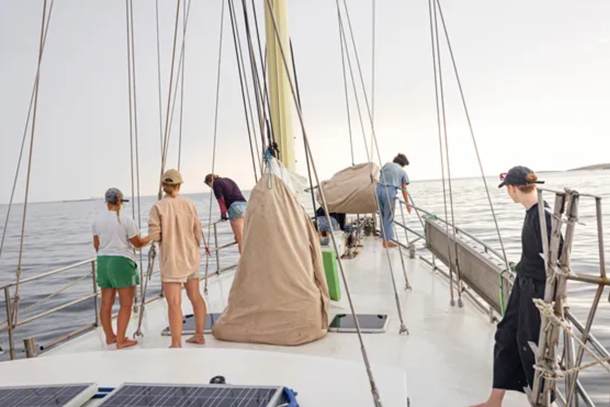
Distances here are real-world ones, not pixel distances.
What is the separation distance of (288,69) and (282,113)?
3.92m

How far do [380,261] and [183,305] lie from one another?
11.0 ft

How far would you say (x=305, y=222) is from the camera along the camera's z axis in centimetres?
426

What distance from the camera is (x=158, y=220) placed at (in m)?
4.08

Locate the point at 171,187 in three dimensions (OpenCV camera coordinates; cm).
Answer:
(-111, -13, 411)

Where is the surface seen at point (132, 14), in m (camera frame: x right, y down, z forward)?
(-1.87, -2.05, 5.34)

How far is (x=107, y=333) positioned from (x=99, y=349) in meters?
0.14

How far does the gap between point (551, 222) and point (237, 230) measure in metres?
4.10

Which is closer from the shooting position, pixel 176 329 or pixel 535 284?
pixel 535 284

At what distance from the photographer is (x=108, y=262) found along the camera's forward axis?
14.1 feet

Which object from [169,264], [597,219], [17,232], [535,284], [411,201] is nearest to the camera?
[597,219]

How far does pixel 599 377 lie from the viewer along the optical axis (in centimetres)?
521

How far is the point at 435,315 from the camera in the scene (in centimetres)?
495

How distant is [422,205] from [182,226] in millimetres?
29567

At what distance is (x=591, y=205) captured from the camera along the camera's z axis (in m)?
23.8

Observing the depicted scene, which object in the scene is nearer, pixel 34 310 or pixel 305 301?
pixel 305 301

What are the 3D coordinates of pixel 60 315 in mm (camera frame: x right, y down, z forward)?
(-4616, 2103, 9519)

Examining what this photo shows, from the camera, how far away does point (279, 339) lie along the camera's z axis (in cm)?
409

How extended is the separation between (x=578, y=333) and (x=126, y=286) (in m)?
5.21

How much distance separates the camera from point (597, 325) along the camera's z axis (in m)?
6.93

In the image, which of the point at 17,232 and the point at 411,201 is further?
the point at 17,232

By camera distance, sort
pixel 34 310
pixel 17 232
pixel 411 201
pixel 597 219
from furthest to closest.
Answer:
1. pixel 17 232
2. pixel 34 310
3. pixel 411 201
4. pixel 597 219

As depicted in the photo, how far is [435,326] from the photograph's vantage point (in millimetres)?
4583
